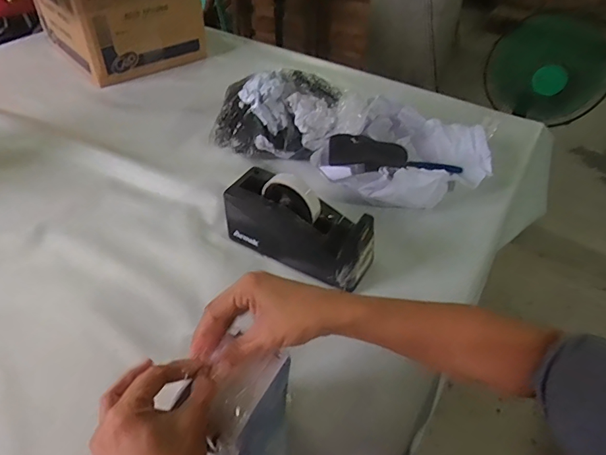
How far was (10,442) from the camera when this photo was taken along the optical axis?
447 mm

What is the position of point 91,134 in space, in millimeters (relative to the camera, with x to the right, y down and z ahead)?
(-398, -175, 837)

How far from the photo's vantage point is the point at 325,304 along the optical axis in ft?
1.159

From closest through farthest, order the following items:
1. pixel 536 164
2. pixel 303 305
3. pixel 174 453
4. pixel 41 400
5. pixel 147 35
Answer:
pixel 174 453, pixel 303 305, pixel 41 400, pixel 536 164, pixel 147 35

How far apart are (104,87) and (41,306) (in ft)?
1.877

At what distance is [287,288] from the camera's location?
36.3 centimetres

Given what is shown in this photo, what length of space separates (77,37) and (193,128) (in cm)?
33.6

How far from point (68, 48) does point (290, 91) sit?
0.578m

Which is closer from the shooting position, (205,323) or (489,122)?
(205,323)

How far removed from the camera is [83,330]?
0.539 meters

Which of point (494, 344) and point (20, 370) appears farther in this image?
point (20, 370)

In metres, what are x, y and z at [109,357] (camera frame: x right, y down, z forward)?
(-0.224, 0.151, 0.515)

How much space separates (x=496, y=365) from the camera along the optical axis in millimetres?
369

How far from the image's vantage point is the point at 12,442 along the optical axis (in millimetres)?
448

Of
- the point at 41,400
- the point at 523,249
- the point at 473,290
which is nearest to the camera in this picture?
the point at 41,400

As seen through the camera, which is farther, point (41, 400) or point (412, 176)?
point (412, 176)

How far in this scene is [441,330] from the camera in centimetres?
37.0

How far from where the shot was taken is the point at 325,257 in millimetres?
573

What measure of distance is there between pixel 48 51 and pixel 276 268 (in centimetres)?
85.7

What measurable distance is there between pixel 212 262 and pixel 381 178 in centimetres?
26.9

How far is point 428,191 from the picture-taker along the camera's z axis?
66.5cm

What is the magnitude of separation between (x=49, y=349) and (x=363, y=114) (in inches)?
21.53

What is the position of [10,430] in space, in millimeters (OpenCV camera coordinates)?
(-301, 208, 455)
